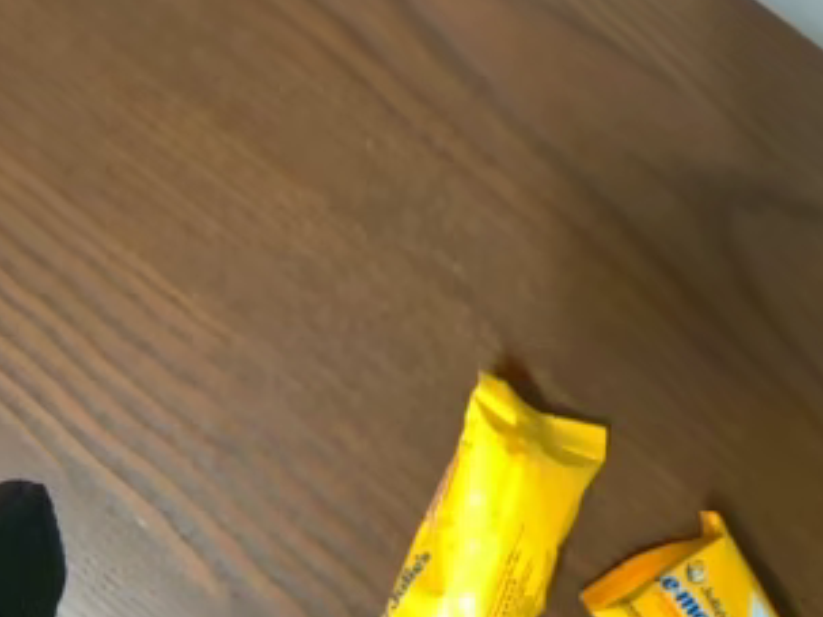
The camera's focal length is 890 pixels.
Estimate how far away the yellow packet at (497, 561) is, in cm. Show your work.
True size ≈ 5.1 cm
Endpoints: (418, 528), (548, 583)
Size in the image = √((548 − 418)² + (583 − 528)²) = 141 px
Depth = focal length × true size ÷ size in the image = 890 × 5.1 ÷ 141 = 32.2 cm
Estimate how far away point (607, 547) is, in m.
0.352
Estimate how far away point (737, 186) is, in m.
0.402
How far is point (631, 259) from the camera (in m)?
0.385
